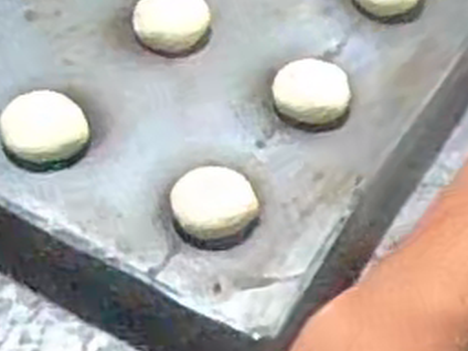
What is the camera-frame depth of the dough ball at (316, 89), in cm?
77.3
